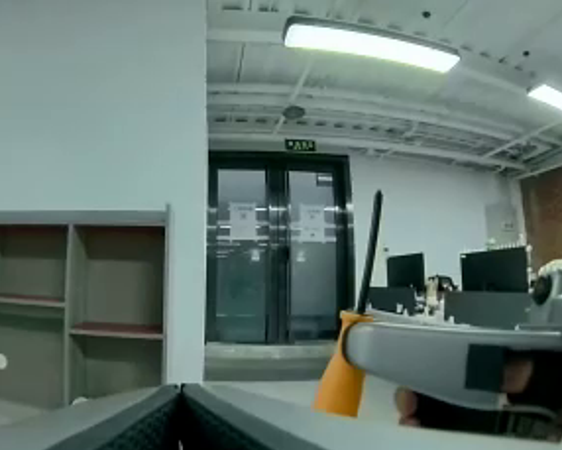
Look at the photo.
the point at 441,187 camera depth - 4.3 m
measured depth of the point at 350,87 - 2.8 m
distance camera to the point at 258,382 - 2.8 m
